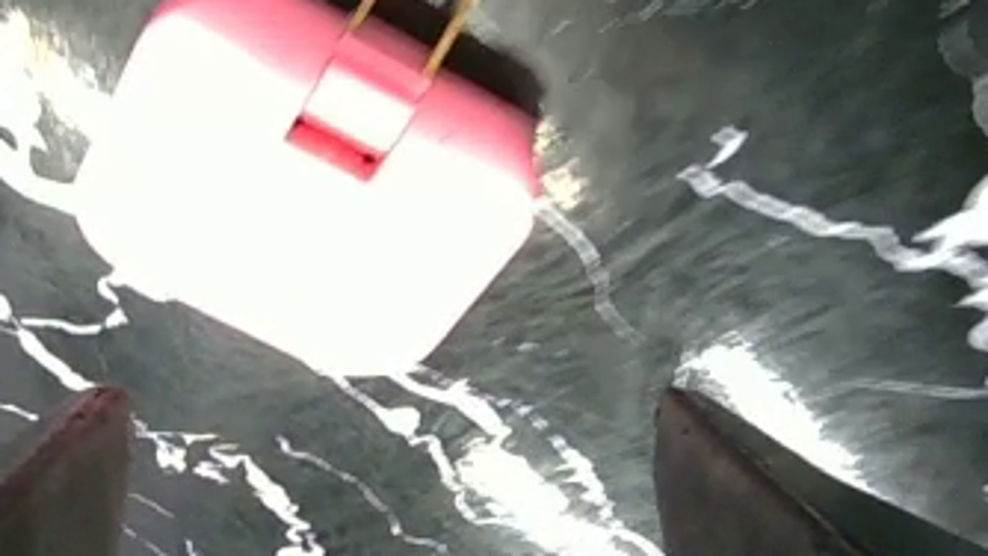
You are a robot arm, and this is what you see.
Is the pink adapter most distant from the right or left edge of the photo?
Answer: right
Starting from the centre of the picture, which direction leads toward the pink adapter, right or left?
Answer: left
